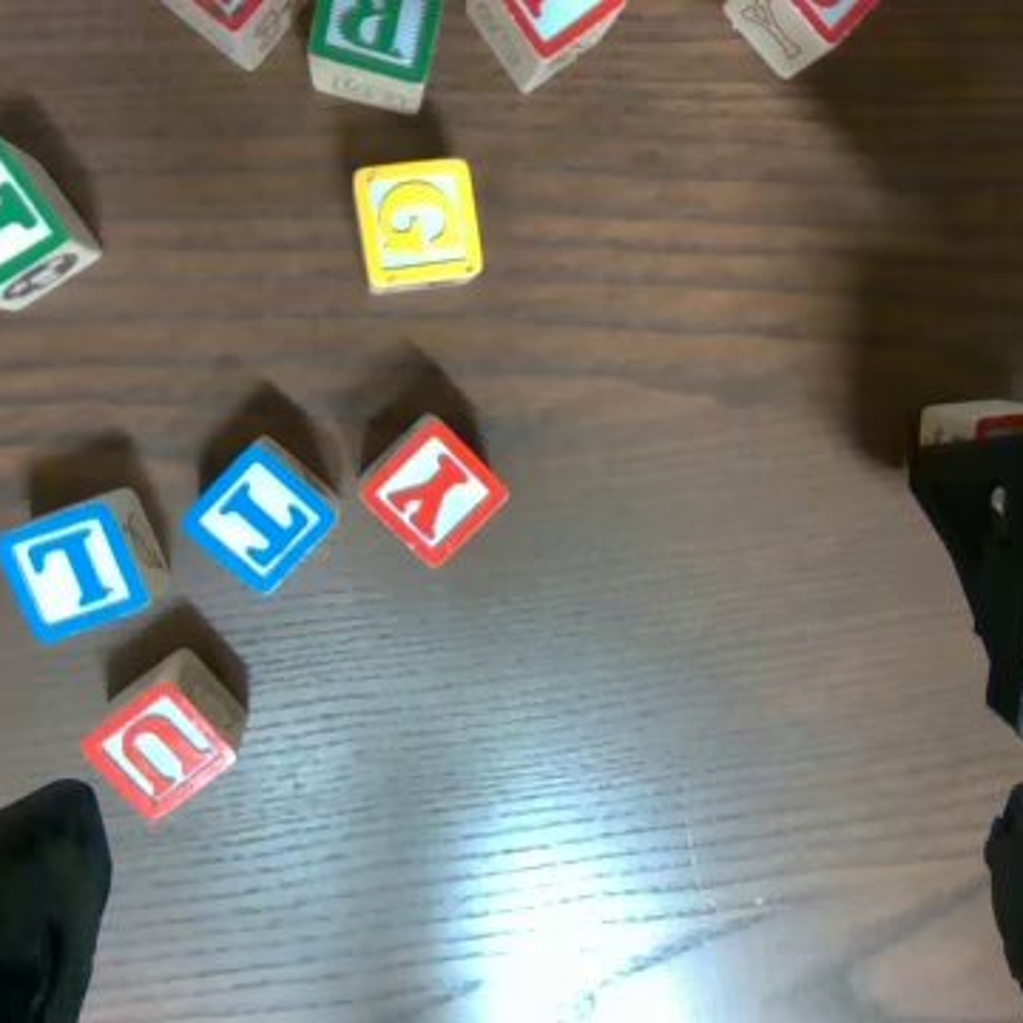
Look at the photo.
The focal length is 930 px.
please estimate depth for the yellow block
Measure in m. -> 0.239 m
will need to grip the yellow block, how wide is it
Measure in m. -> 0.029 m
